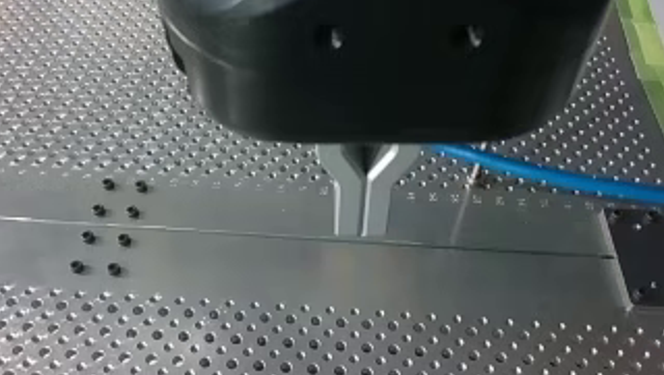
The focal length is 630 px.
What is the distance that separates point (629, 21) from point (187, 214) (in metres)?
0.573

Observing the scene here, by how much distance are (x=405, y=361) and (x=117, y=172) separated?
0.313m

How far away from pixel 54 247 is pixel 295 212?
20.6cm

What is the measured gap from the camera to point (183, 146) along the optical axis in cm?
61.0

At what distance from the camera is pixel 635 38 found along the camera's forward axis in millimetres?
748

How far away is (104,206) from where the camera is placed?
55.7 centimetres

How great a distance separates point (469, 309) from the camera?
503 mm

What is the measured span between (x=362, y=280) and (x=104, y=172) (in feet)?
0.856

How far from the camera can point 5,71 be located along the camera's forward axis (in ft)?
2.202

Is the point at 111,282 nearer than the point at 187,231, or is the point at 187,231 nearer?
the point at 111,282

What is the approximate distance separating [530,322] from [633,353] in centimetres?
7.7

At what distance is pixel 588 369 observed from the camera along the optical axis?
0.474 m

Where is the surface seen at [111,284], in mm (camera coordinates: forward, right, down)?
(504, -178, 79)

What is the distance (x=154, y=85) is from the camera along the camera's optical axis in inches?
26.19

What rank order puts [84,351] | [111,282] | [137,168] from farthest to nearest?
1. [137,168]
2. [111,282]
3. [84,351]

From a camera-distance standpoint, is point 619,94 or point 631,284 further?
point 619,94

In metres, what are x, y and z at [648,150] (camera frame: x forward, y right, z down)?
(0.628, 0.309, -0.036)

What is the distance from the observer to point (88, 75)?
673 mm

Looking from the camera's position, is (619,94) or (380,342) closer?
(380,342)

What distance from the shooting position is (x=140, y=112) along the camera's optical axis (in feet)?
2.091

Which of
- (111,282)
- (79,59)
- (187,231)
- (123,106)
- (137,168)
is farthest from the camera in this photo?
(79,59)

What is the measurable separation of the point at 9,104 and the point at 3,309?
246mm

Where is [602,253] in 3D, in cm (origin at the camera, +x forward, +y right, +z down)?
(54.5, 23.0, 5.7)
